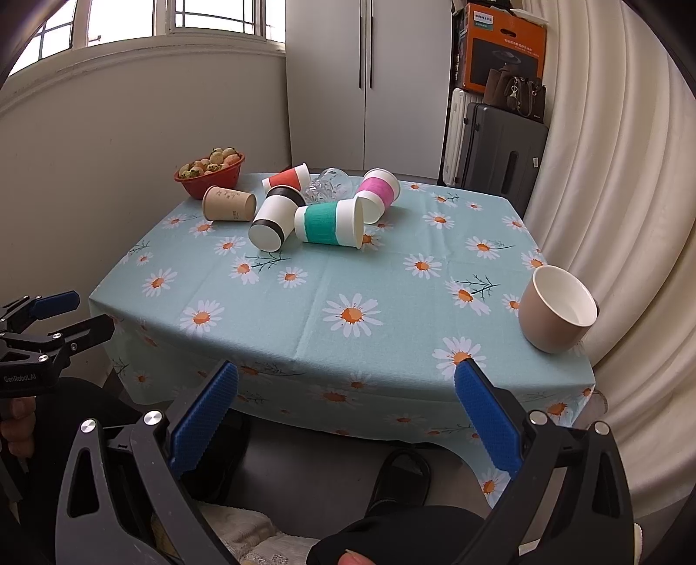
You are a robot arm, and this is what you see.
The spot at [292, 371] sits 268 mm from the camera.
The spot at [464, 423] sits 298 mm from the camera.
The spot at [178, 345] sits 297 mm from the camera.
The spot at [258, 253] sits 392 mm from the camera.
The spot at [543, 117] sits 802 mm from the camera.
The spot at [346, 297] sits 324 mm from the camera.
